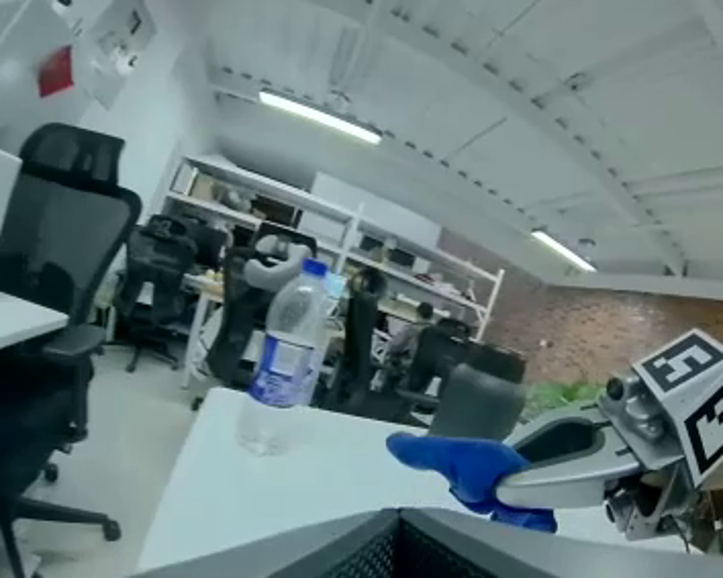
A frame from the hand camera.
So how far away from us is the cloth seen at [464, 458] in this picture?
0.18 m.
Distance of the point at [636, 258] from the lens?
3.34 m.
Need depth of the point at [352, 325] from the camera.
1.50 m.
Report the depth value at the point at [176, 227].
2.24 m.
Depth-wise, the point at [354, 193] or the point at [456, 148]: which comes first?
The point at [456, 148].
Let me know the depth of the point at [237, 121].
3.61 m.
Camera distance of the point at [521, 221]?
3.93 m.
Give an estimate of the distance between the cloth seen at [464, 458] and the point at [354, 193].
4.30 m.
